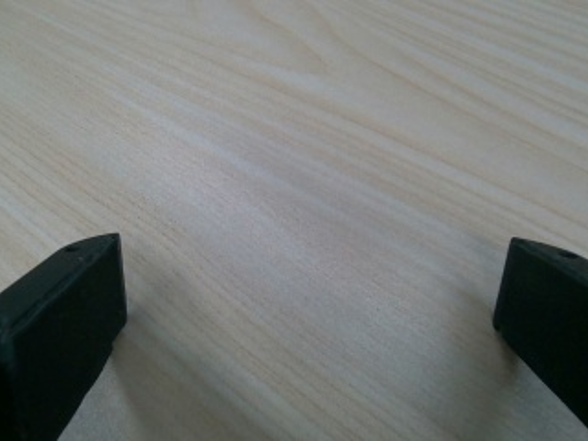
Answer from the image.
Question: what's the real distance the spot at (226, 129) to the spot at (182, 388)
Reply in plain English.
Answer: Close to 76 millimeters.

Question: what's the real distance the spot at (500, 254) to the spot at (410, 388)
Reply in plain English.
Answer: Close to 45 millimeters.

Question: what's the real distance the spot at (193, 153) to the spot at (465, 83)
Reply in plain English.
Answer: Close to 96 millimeters.

Question: Estimate the distance from the camera to the spot at (226, 129). Reply in plain English.
Answer: The depth is 126 millimeters.

Question: Who's closer to the camera, the spot at (193, 153) or the spot at (410, 388)? Reply in plain English.
Answer: the spot at (410, 388)

Question: Please tell me the depth of the spot at (500, 254) as seen from the camera. Reply in plain English.
Answer: It's roughly 112 millimeters from the lens.

Question: From where the camera stands, is the spot at (182, 388) or the spot at (531, 169) closer? Reply in plain English.
Answer: The spot at (182, 388) is nearer.

Question: Are the camera and the spot at (465, 83) less than 300 millimeters apart? (Y/N)
Answer: Y

